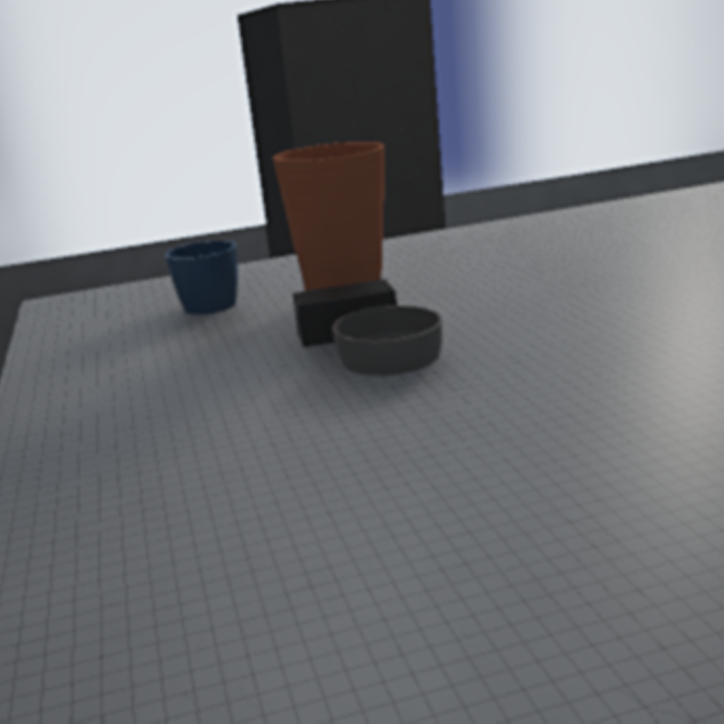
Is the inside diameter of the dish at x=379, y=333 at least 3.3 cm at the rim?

yes

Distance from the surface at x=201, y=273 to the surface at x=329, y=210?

10.1 cm

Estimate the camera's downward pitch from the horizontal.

21°

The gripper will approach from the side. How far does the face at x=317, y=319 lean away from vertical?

0°

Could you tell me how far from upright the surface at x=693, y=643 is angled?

90°

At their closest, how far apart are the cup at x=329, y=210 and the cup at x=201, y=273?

4.3 cm

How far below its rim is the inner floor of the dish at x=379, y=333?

1.5 cm

